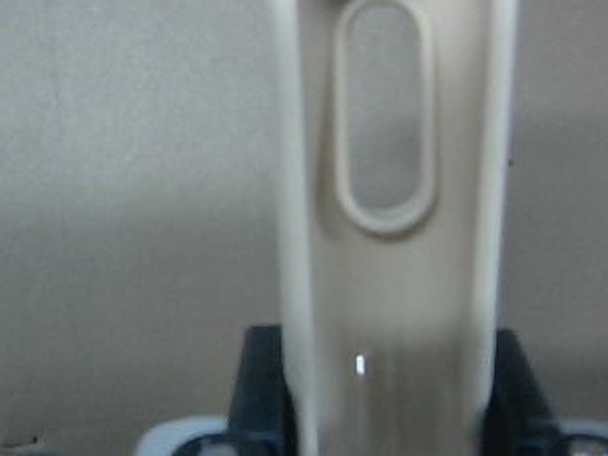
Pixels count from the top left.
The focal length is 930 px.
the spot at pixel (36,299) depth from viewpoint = 9.2 inches
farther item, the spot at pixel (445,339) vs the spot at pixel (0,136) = The spot at pixel (0,136)
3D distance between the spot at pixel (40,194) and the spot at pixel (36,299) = 1.0 inches
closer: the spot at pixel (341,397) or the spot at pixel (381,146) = The spot at pixel (341,397)
